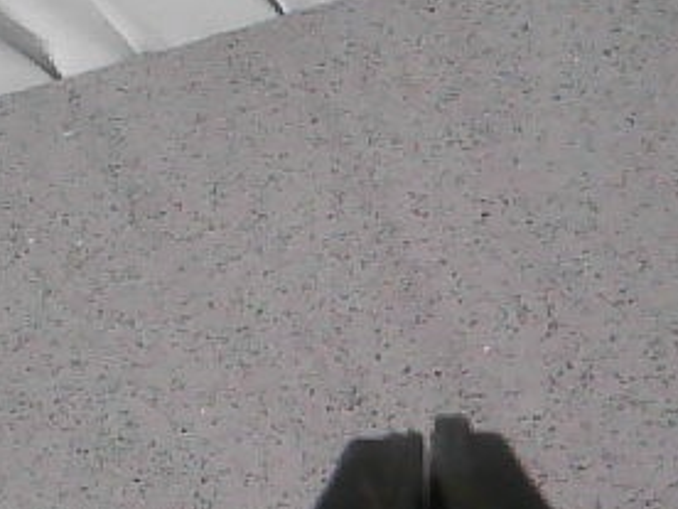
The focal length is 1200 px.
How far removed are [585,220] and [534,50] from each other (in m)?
0.10

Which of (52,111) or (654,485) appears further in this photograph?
(52,111)

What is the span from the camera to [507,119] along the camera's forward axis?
21.95 inches

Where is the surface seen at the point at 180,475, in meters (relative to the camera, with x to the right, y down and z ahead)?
(-0.068, 0.095, 0.528)

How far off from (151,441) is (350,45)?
8.83 inches

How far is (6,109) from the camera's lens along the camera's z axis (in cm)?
70.1

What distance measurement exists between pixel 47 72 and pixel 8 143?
4.7cm

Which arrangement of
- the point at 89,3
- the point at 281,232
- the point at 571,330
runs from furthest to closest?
1. the point at 89,3
2. the point at 281,232
3. the point at 571,330

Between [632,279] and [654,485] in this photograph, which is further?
[632,279]

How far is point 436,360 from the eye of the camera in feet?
1.66

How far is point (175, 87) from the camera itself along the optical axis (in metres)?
0.66

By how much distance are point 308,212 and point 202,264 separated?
0.06m

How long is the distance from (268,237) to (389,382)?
0.350ft

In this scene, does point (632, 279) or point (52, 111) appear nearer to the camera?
point (632, 279)

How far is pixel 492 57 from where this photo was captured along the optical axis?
0.58 meters

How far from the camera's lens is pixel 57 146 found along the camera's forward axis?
2.193ft

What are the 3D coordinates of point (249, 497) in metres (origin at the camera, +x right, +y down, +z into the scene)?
(-0.037, 0.101, 0.509)

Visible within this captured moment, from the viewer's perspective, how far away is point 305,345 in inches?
21.15

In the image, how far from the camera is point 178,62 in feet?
2.18

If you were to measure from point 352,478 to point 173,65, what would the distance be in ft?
1.90

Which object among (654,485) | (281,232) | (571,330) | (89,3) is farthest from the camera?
(89,3)

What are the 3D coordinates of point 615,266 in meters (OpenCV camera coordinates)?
(0.115, 0.005, 0.496)

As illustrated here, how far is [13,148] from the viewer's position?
0.68 meters
